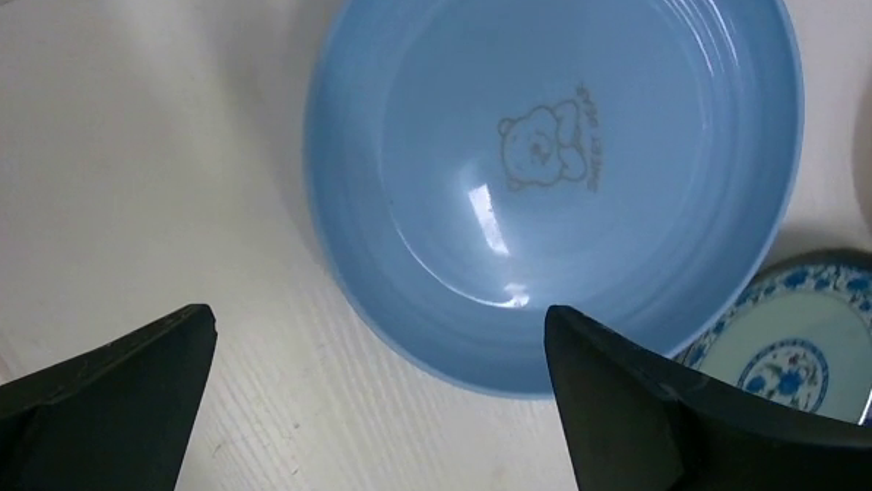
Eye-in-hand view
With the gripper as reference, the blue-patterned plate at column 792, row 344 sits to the right.
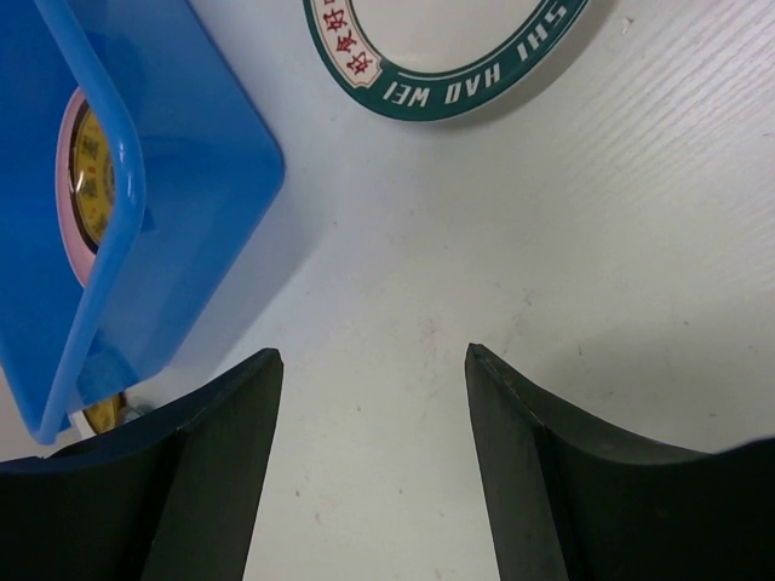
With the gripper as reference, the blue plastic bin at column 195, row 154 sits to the left.
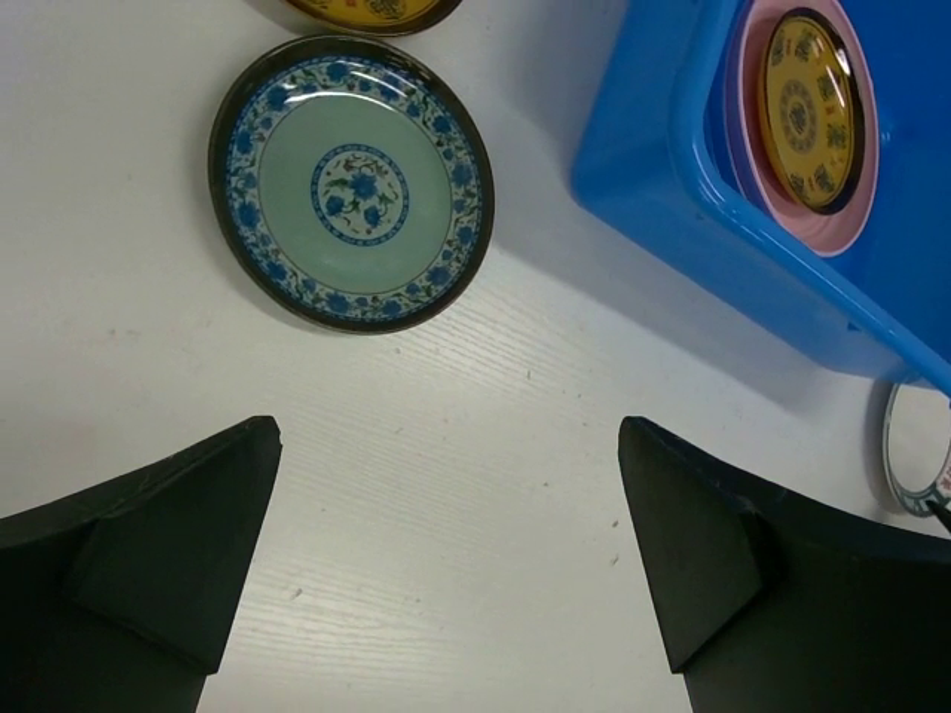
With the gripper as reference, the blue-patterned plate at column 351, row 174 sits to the left.
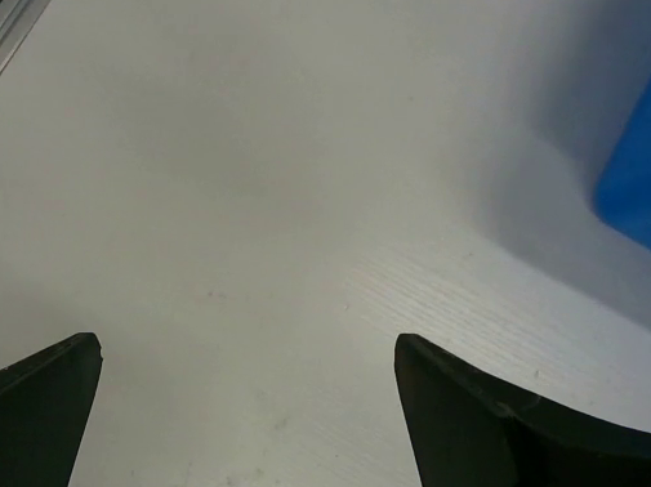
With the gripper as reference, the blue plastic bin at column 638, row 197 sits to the right.
